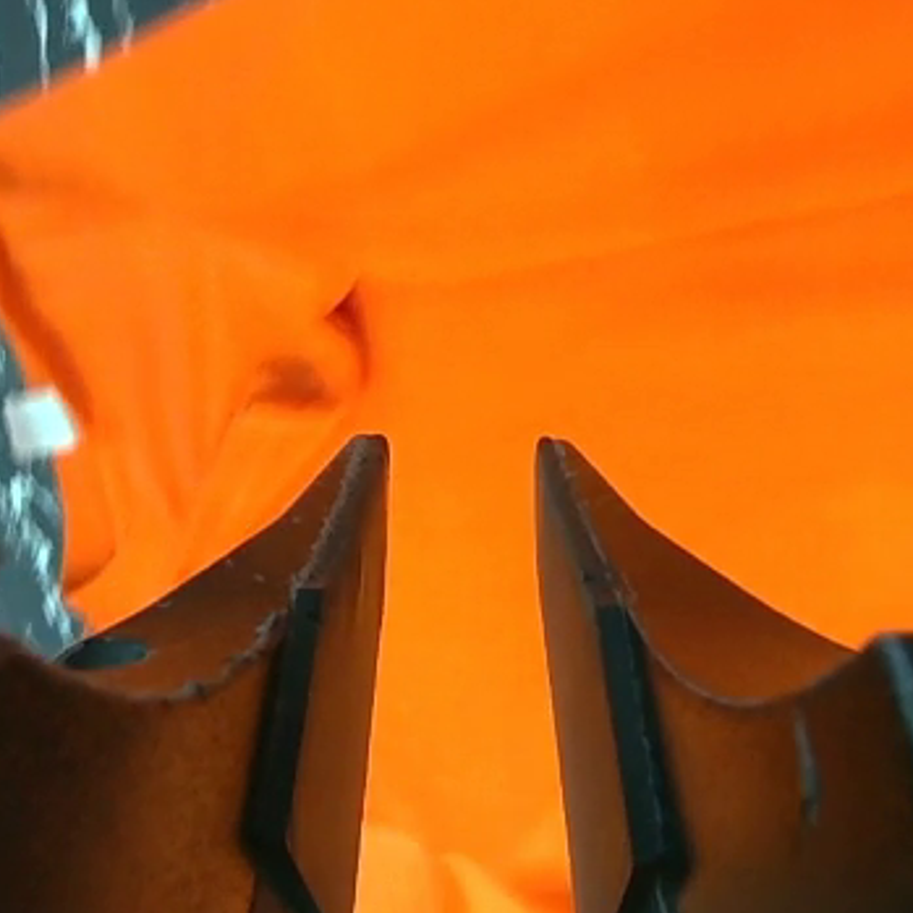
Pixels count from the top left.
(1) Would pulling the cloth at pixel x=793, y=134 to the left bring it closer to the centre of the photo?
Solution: yes
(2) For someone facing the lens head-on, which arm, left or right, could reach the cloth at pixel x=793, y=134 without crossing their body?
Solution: left
